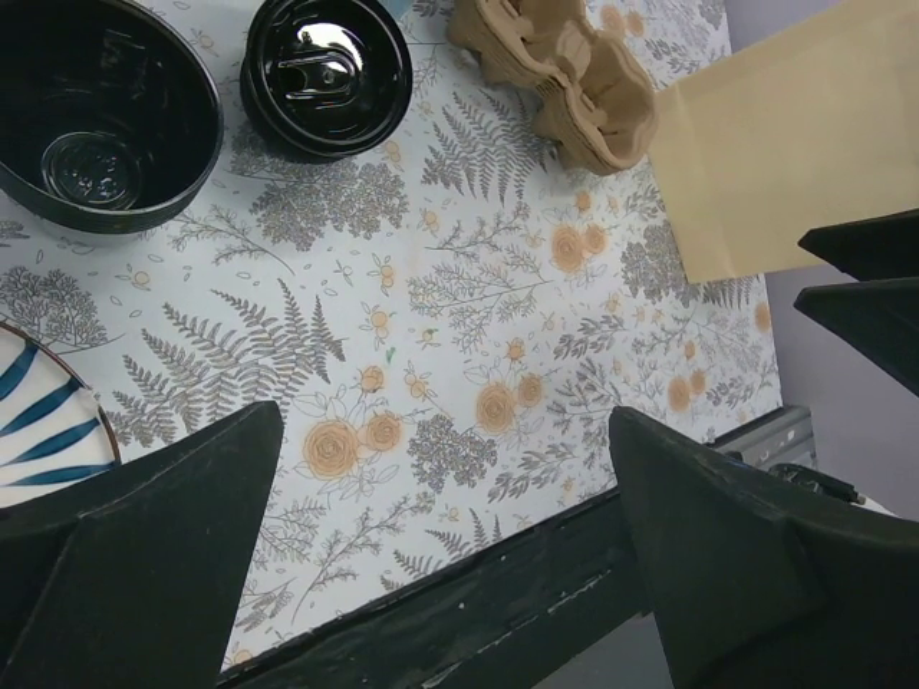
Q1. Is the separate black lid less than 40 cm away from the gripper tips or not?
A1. yes

